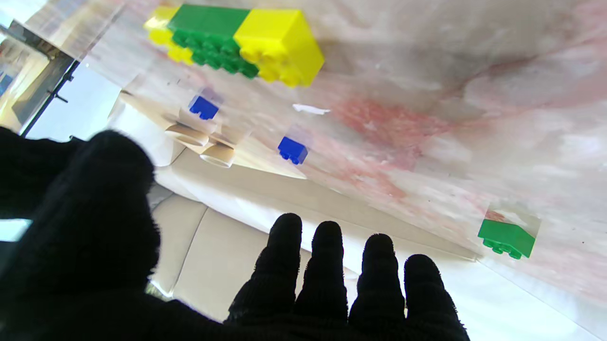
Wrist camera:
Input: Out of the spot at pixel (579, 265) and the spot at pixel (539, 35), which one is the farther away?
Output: The spot at pixel (579, 265).
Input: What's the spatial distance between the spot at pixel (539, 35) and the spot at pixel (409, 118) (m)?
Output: 0.083m.
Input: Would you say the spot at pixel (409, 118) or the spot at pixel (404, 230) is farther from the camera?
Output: The spot at pixel (404, 230).
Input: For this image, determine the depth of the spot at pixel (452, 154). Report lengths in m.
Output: 0.179m.
